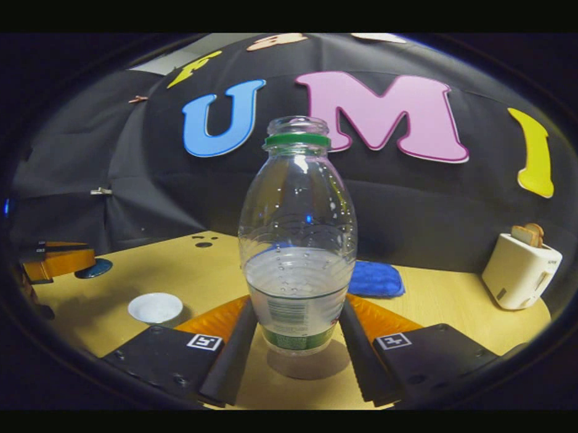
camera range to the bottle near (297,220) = 3.5 inches
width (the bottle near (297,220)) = 2.4 inches
